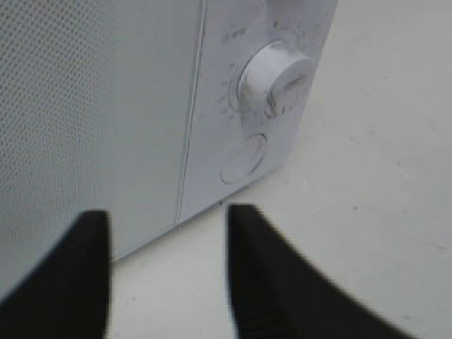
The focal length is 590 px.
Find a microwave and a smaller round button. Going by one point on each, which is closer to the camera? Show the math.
Microwave: pixel (23, 54), depth: about 20.0 cm
Smaller round button: pixel (246, 158), depth: about 34.9 cm
Depths: 20.0 < 34.9
Closer to the camera: microwave
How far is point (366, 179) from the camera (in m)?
0.402
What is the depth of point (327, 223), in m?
0.370
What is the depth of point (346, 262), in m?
0.349
